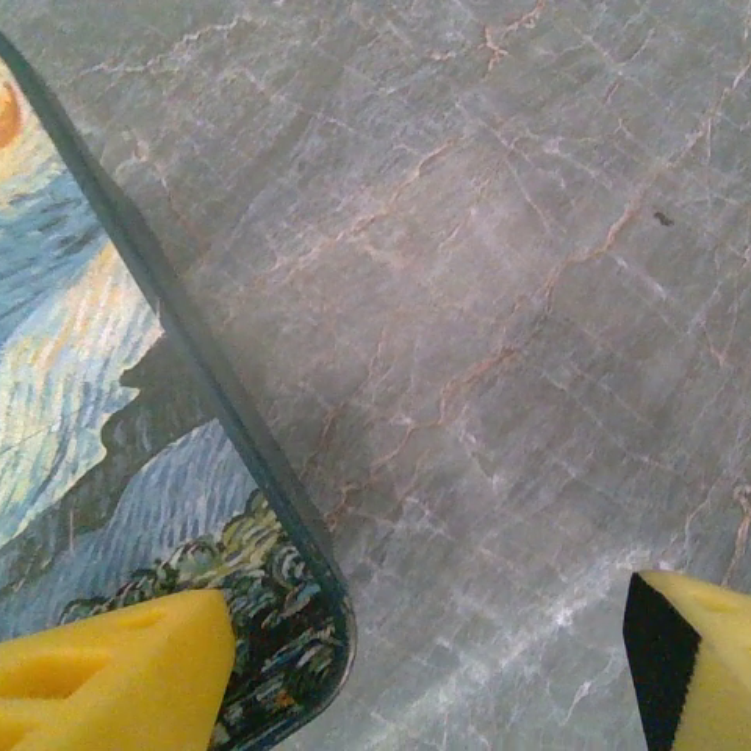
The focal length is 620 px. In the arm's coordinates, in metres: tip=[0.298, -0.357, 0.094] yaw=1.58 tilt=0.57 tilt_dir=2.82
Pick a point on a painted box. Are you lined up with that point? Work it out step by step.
Painted box: pixel (49, 391)
Spot straight below the gripper: (368, 525)
Gap right in the image ≈ -0.057 m
Gap up in the image ≈ 0.034 m
Image right, in the arm's axes = (cos(yaw), sin(yaw)) = (cos(1.58), sin(1.58)) = (-0.009, 1.000)
Image up, in the arm's axes = (-sin(yaw), cos(yaw)) = (-1.000, -0.009)
Move = gap right · image right + gap up · image up = -0.057 · (-0.009, 1.000) + 0.034 · (-1.000, -0.009) = (-0.033, -0.057) m
New position = tip + move = (0.298, -0.357) + (-0.033, -0.057) = (0.265, -0.414) m
Length of the move = √((-0.033)² + (-0.057)²) = 0.066 m
Lined up (within 0.02 m)? 0.066 ≥ 0.02, so no
